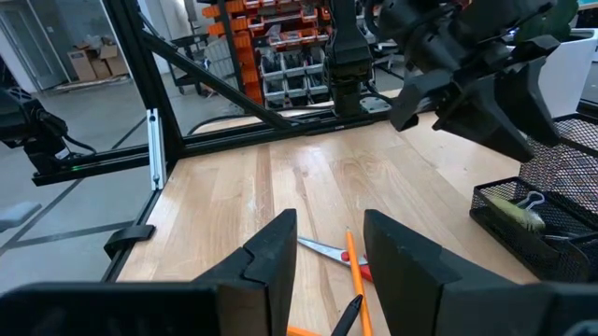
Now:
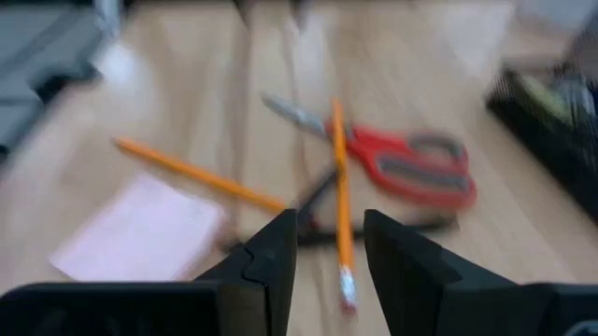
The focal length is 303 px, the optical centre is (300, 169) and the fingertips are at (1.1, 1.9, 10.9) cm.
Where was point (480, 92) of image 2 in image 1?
[466, 208]
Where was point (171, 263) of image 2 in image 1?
out of view
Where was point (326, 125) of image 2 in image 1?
[342, 255]
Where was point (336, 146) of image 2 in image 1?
[354, 274]
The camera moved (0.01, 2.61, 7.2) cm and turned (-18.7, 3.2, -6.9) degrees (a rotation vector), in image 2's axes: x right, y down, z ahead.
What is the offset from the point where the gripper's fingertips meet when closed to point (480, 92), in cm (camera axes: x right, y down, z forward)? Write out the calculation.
In image 1: (466, 208)
Lens distortion: small
Corrected for the turn = (466, 208) rotated by (18.7, -3.2, 6.9) degrees = (445, 127)
Shift in x = 445 - 480 = -35 px
Pixels from centre = 445 - 300 = 145 px
Depth = (focal length * move right - pixels from centre * move ahead) / shift = (303 * 0.01 - 145 * 7.2) / (-35) = (3.03 - 1044) / (-35) = -1040.97 / (-35) = 29.7 cm
Right of the camera: about 17.9 cm
Down from the camera: about -7.6 cm
From the fingertips = (right, down, depth) - fingertips = (17.9, -7.6, 29.7) - (1.1, 1.9, 10.9) = (16.8, -9.5, 18.8) cm
If I closed now, would that point be between the fingertips? no
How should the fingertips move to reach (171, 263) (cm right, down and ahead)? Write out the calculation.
In image 1: out of view, so can't triangulate
Depth: about 17.3 cm
Right of the camera = (x - centre x) * depth / focal length = (171 - 300) * 17.3 / 303 = -7.4 cm
Down from the camera = (y - centre y) * depth / focal length = (263 - 169) * 17.3 / 303 = 5.4 cm
From the fingertips = (right, down, depth) - fingertips = (-7.4, 5.4, 17.3) - (1.1, 1.9, 10.9) = (-8.5, 3.5, 6.4) cm
If I closed now, would that point be between the fingertips? no
